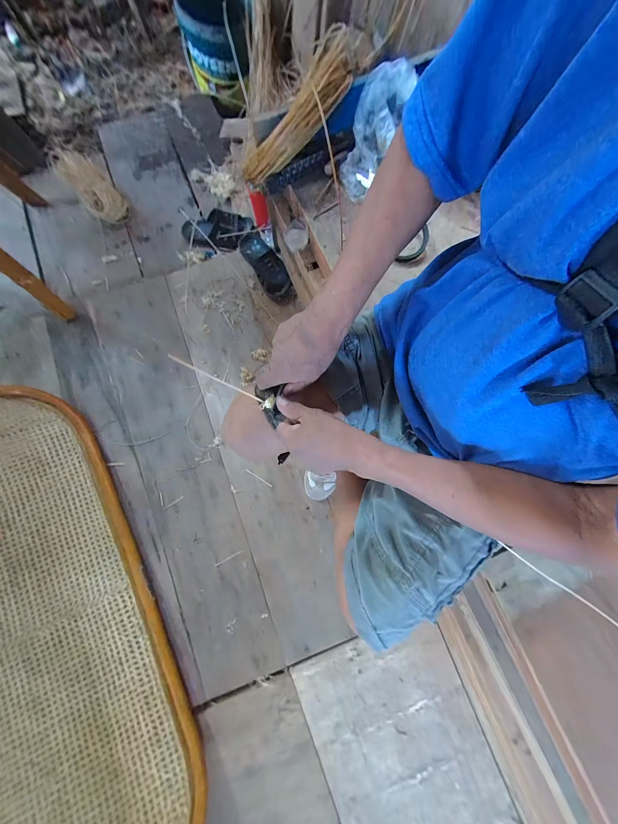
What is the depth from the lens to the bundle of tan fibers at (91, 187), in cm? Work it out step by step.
Edge pixels: (63, 150), (122, 222)
Actual span across the view ≈ 31.7 cm
Span in pixels = √((122 - 63)² + (222 - 150)²) = 93 px
Focal length ≈ 270 px
Depth = focal length × actual span / span in pixels = 270 × 31.7 / 93 = 92.0 cm
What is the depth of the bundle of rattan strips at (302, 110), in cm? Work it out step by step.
Edge pixels: (353, 40), (253, 187)
Actual span across the view ≈ 35.1 cm
Span in pixels = √((353 - 253)² + (187 - 40)²) = 178 px
Depth = focal length × actual span / span in pixels = 270 × 35.1 / 178 = 53.2 cm
